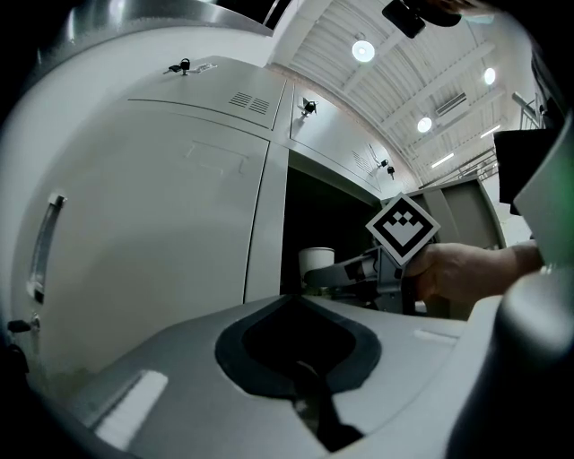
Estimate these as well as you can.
Of the surface at (181, 123) and the surface at (199, 236), the one with the larger depth is the surface at (181, 123).
The camera is separated from the surface at (226, 258) by 9.8 centimeters.
Of the surface at (172, 246) and the surface at (234, 140), the one sitting further away is the surface at (234, 140).
The surface at (308, 188) is at a depth of 25.4 centimeters.
From the lens, the surface at (169, 177) is about 9.3 centimeters away.
